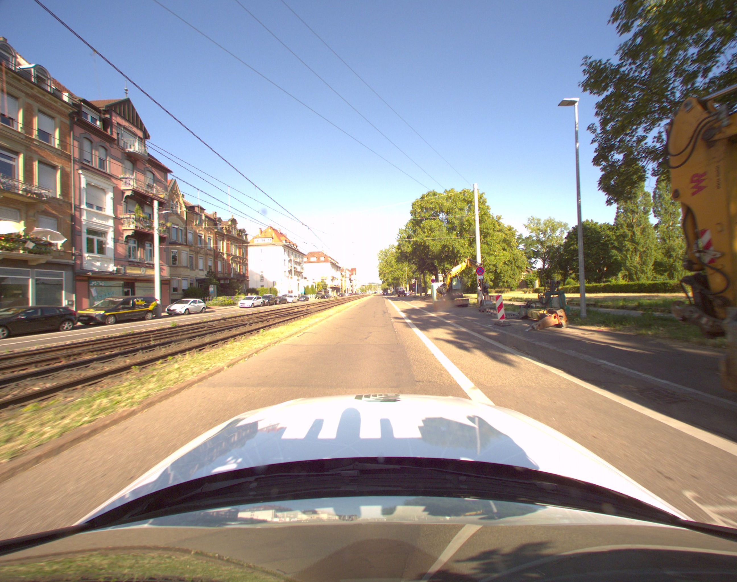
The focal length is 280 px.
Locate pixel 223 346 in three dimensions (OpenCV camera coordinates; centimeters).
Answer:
(-461, 174, 847)

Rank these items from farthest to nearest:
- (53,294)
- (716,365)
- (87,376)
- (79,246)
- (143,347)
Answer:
(79,246)
(53,294)
(143,347)
(87,376)
(716,365)

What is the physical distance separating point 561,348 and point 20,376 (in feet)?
39.7

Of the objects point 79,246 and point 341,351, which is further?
point 79,246

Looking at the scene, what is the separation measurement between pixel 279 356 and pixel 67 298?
23.7 m

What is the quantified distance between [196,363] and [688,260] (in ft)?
31.5

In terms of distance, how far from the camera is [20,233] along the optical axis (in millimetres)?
16006

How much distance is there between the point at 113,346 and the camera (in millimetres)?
8435

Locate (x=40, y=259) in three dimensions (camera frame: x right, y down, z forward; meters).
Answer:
(-21.20, -1.90, 17.52)

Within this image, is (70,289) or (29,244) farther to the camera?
(70,289)

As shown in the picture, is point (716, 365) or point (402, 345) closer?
point (716, 365)

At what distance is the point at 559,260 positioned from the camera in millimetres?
72574

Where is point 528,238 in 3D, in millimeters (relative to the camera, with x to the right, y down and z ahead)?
(43034, -13916, 76871)

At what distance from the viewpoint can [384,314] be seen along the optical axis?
18.8 metres

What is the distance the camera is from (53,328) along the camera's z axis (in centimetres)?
1510

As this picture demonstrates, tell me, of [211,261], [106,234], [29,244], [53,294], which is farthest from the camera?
[211,261]

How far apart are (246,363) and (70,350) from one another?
21.4ft

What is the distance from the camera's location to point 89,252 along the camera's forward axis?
930 inches

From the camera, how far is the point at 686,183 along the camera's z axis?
4.87 m

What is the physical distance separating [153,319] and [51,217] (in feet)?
30.0

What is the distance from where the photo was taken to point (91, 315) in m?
17.3

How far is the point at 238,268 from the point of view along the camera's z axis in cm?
5508

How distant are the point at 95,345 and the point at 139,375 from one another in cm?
558
